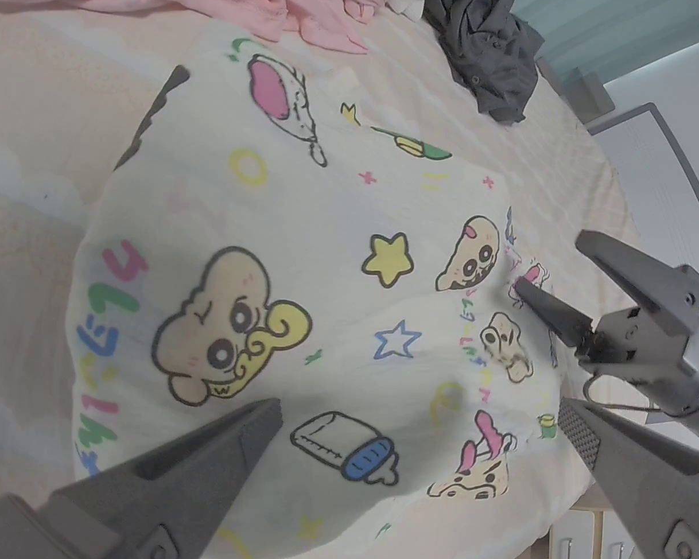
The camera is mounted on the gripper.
Find the depth of the spot at (159,139). I need it in centimetres. No need to be exact.
Depth: 8 cm.
Length of the straight line joining the spot at (532,301) and the spot at (444,515), in centimetres? No need to be exact.
~16 cm
the depth at the spot at (298,177), in centimetres? No need to be exact.
Around 10 cm.
What depth would a depth sensor at the camera report for the spot at (552,104), in centimetres? No need to be exact.
It's 82 cm away.
